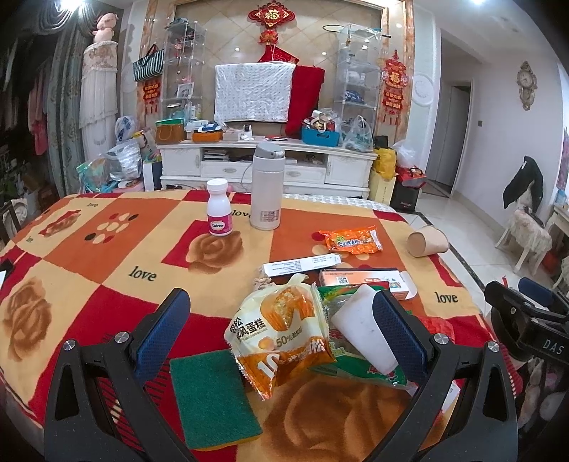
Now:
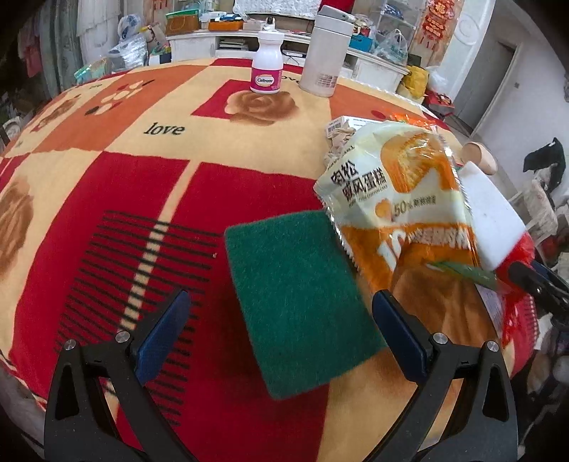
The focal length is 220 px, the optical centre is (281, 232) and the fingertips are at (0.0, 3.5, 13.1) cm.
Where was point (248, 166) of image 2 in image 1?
[195, 311]
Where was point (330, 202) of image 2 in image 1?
[231, 344]
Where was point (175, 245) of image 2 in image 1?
[145, 365]
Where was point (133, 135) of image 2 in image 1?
[121, 275]
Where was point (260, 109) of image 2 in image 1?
[212, 256]
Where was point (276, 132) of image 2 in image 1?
[220, 279]
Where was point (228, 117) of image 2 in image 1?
[187, 266]
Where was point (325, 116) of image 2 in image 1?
[264, 254]
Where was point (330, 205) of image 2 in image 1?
[232, 346]
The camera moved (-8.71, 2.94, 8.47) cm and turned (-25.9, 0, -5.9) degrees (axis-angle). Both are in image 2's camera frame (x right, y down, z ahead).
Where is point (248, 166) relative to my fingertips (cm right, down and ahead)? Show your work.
Match in image 1: (195, 311)
Lens distortion: too large to triangulate
Depth by eye ~ 19.5 cm
Right of the camera ~ -3.1 cm
Down from the camera ~ -6.1 cm
Offset = (right, down, depth) - fingertips = (-3.1, -6.1, 19.5) - (0.0, 3.5, 13.1) = (-3.1, -9.6, 6.4) cm
If I closed now, would that point be between the fingertips? no
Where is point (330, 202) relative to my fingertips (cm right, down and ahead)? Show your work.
Match in image 1: (231, 344)
Lens distortion: too large to triangulate
Depth by eye ~ 13.6 cm
Right of the camera = (x - centre x) * depth / focal length = (330 - 281) * 13.6 / 220 = 3.0 cm
Down from the camera = (y - centre y) * depth / focal length = (202 - 232) * 13.6 / 220 = -1.9 cm
Offset = (right, down, depth) - fingertips = (3.0, -1.9, 13.6) - (0.0, 3.5, 13.1) = (3.0, -5.4, 0.5) cm
If I closed now, would that point be between the fingertips? no
